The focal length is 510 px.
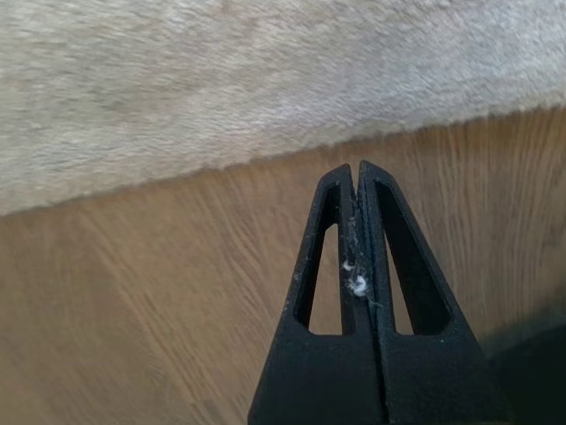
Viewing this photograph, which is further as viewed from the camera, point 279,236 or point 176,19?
point 279,236

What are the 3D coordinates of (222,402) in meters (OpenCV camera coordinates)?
(-0.064, 0.207, 0.555)

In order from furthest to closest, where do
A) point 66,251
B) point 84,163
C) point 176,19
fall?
point 66,251, point 84,163, point 176,19

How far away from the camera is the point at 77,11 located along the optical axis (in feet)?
0.973

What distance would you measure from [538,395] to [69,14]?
45.3 centimetres

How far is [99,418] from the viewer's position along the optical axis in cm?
55.5

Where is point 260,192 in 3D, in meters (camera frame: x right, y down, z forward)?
(-0.017, -0.015, 0.396)

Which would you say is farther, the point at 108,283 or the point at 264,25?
the point at 108,283

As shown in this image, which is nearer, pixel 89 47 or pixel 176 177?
pixel 89 47

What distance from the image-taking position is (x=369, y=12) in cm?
31.0

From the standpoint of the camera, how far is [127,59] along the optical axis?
1.035 feet

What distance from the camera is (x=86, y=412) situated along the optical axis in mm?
548

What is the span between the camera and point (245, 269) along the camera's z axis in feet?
1.455

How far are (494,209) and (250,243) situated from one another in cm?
21.2

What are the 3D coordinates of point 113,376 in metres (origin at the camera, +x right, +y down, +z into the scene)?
(-0.169, 0.164, 0.516)

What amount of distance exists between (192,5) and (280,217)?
0.177 meters

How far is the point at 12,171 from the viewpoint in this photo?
356 millimetres

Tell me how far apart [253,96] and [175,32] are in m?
0.062

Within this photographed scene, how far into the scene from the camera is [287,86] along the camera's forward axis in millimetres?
335

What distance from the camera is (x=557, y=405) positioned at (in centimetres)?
39.9

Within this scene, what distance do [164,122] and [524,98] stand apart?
24.8 cm

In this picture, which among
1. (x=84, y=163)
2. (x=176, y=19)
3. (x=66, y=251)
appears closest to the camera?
(x=176, y=19)

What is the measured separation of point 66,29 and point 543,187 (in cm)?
37.7
